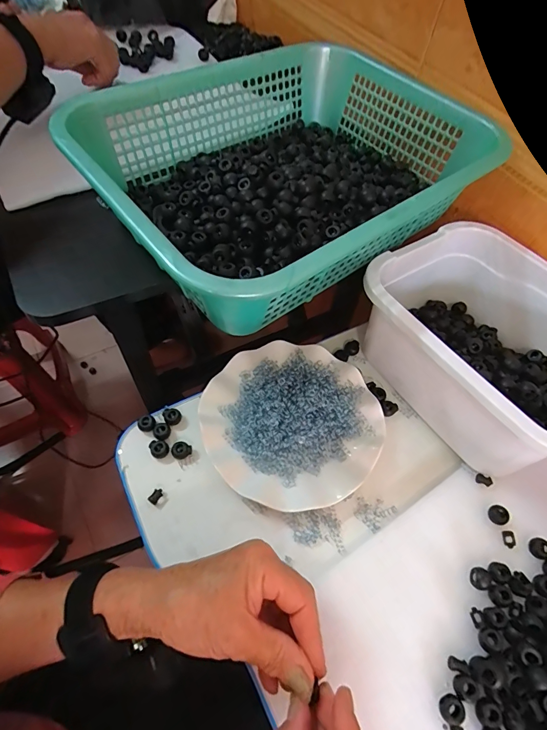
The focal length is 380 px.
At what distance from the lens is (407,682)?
301mm

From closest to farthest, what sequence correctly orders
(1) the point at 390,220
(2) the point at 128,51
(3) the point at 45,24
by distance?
(1) the point at 390,220 < (3) the point at 45,24 < (2) the point at 128,51

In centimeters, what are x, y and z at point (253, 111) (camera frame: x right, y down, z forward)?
(-2.5, -31.7, 47.9)

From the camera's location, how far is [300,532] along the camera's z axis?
0.358 m

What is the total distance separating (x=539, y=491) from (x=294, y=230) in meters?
0.354

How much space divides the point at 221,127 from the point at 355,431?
39.2 centimetres

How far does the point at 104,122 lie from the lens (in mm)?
384

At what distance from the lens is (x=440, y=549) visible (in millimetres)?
350

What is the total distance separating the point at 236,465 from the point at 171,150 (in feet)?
1.186

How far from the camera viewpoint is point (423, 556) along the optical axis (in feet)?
1.137

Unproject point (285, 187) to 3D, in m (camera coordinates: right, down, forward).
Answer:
(0.012, -0.174, 0.374)

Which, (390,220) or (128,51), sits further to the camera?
(128,51)

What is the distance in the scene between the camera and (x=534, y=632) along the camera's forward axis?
1.006 feet

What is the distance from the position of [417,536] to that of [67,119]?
499 millimetres

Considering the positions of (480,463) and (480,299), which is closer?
(480,463)

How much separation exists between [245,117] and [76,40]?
244 millimetres

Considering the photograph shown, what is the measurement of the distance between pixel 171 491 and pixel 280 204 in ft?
0.977

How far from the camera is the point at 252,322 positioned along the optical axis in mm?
333

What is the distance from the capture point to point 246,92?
0.456 m

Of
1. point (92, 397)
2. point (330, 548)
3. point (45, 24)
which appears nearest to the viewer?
point (330, 548)

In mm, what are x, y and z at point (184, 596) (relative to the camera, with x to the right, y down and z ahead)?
(-57, 149, 245)

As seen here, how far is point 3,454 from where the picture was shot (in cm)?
100.3

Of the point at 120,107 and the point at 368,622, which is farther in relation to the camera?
the point at 120,107
